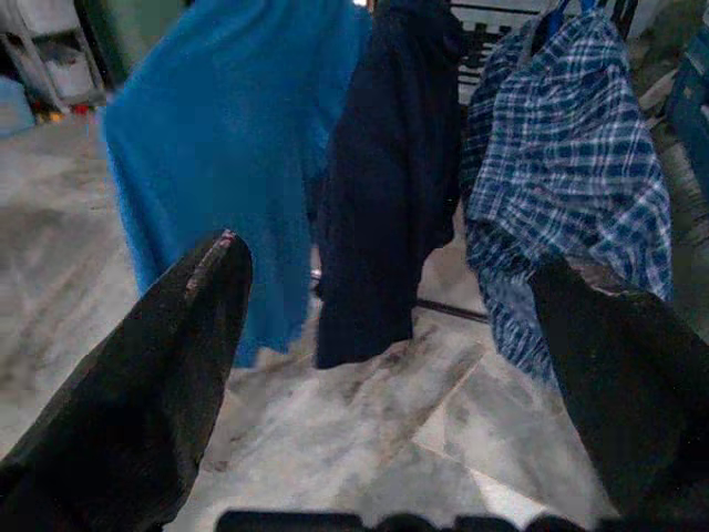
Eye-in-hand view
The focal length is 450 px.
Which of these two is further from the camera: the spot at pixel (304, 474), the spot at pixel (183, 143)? spot at pixel (304, 474)
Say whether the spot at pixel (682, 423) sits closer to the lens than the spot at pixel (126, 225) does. yes
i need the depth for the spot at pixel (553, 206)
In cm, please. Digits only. 40.5
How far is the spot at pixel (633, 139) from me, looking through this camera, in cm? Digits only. 34.7
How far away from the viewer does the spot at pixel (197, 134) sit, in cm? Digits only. 48.7
